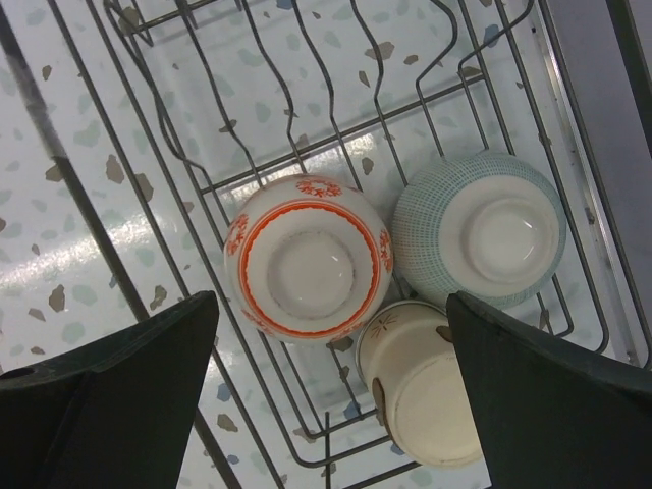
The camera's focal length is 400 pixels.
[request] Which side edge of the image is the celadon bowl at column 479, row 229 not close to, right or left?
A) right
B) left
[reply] B
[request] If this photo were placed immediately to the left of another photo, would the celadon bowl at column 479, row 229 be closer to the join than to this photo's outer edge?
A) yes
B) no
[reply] A
